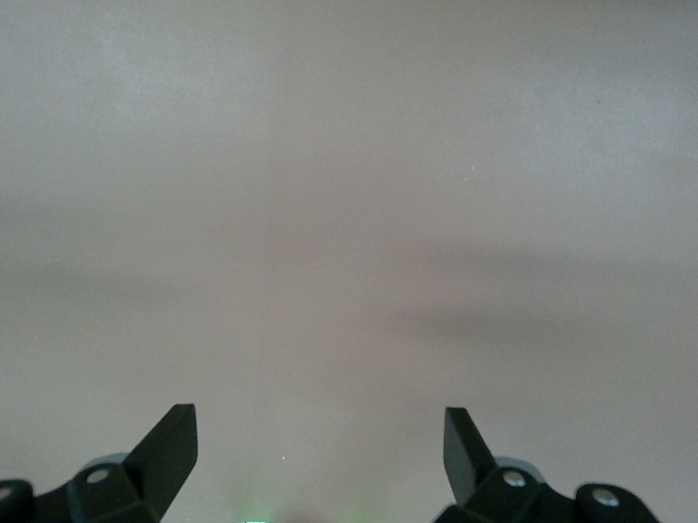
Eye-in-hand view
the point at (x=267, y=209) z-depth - 523 mm
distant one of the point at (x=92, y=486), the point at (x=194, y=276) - The point at (x=194, y=276)
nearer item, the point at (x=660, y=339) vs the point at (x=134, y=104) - The point at (x=134, y=104)
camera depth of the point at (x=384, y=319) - 562 mm
